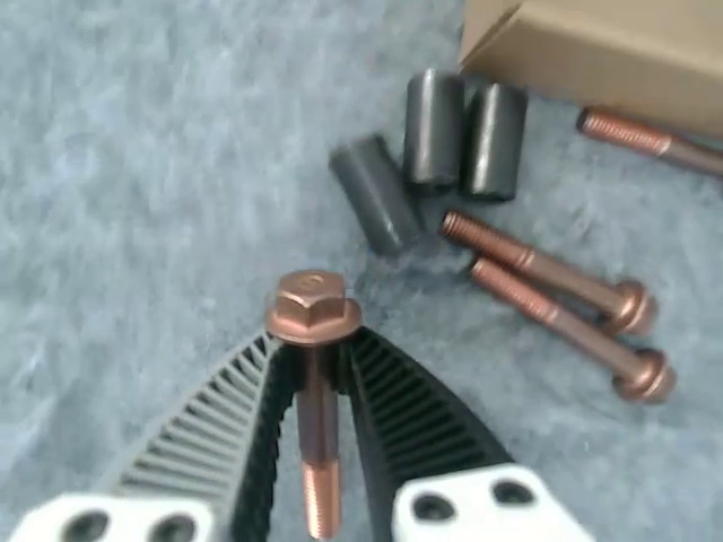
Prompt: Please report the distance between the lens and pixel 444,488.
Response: About 76 millimeters.

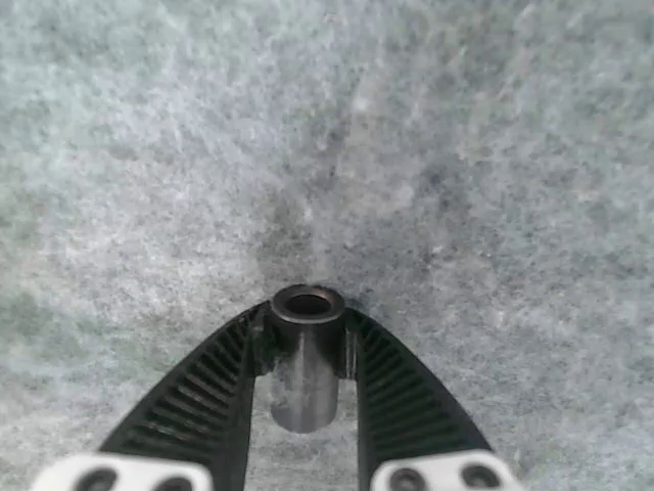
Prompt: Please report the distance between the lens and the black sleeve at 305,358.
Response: About 110 millimeters.

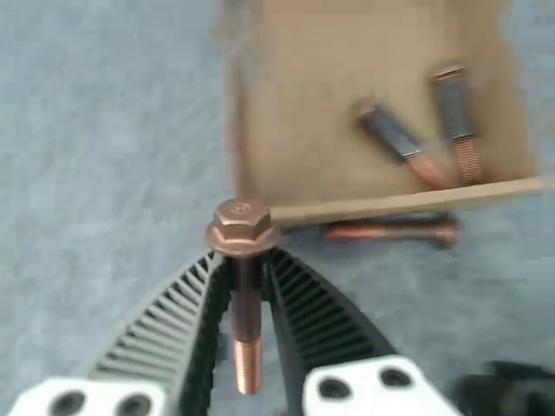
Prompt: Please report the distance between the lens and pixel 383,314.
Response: About 219 millimeters.

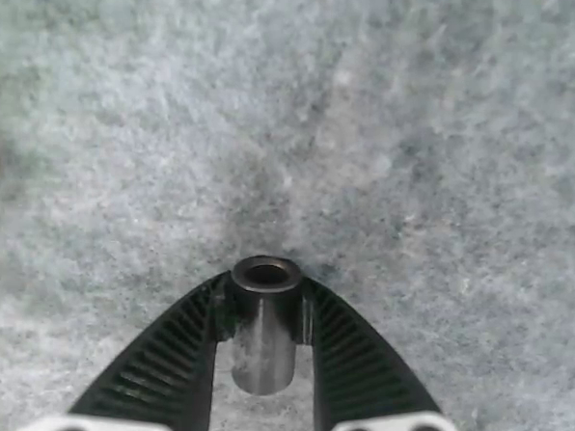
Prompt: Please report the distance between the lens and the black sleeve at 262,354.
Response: About 114 millimeters.

